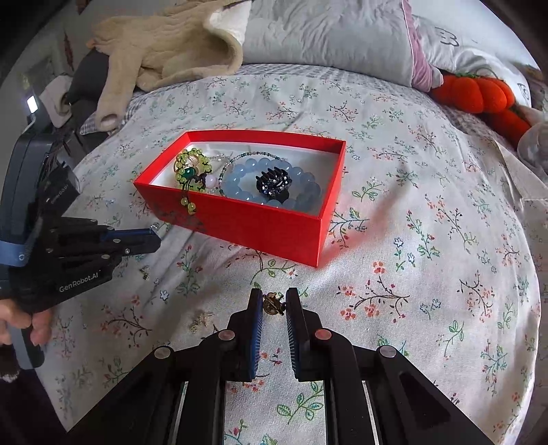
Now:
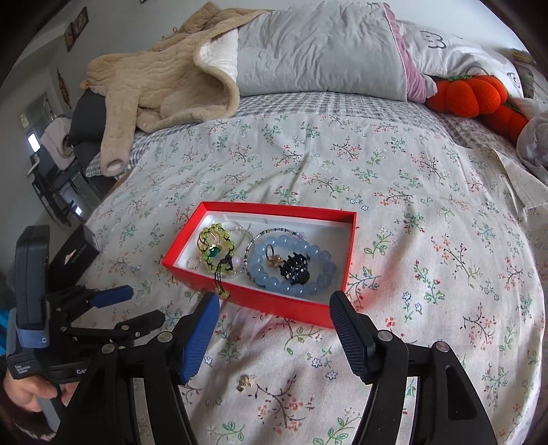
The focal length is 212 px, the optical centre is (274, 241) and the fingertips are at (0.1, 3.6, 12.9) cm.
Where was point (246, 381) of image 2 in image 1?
[201, 320]
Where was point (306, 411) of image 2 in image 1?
[271, 365]
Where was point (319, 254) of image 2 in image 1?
[301, 175]
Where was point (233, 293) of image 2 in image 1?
[199, 207]
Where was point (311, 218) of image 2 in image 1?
[297, 146]
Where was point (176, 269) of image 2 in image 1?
[147, 187]
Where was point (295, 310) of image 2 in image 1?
[268, 238]
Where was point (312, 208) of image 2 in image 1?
[299, 135]
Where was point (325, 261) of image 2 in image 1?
[308, 181]
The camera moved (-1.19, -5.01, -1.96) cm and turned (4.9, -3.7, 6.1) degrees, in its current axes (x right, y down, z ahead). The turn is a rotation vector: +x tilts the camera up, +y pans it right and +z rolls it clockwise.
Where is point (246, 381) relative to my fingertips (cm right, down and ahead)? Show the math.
Match in image 1: (201, 320)
Lens distortion: too large to triangulate
Estimated depth ≈ 15.5 cm
Right of the camera ≈ -2.5 cm
Down from the camera ≈ 12.4 cm
From the fingertips = (right, down, depth) − fingertips = (-2.5, 12.4, 15.5) − (0.1, 3.6, 12.9) = (-2.6, 8.8, 2.6) cm
Between the fingers? no
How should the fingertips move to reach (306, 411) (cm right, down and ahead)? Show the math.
Match in image 1: (271, 365)
Lens distortion: too large to triangulate
Estimated depth ≈ 13.0 cm
Right of the camera ≈ 2.6 cm
Down from the camera ≈ 13.9 cm
From the fingertips = (right, down, depth) − fingertips = (2.6, 13.9, 13.0) − (0.1, 3.6, 12.9) = (2.5, 10.3, 0.1) cm
Between the fingers? no
